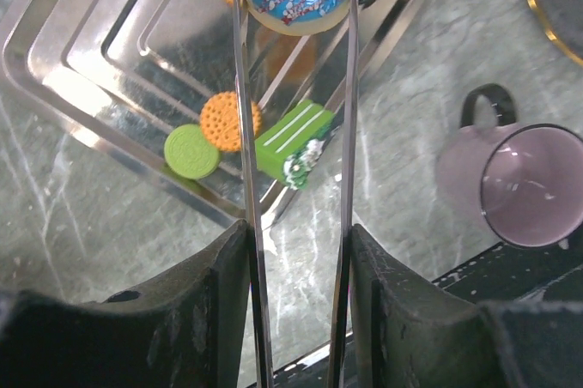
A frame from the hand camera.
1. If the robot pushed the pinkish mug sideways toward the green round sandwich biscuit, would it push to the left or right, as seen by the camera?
Left.
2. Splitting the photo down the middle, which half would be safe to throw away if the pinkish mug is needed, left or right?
Left.
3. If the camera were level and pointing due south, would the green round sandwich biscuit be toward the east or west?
East.
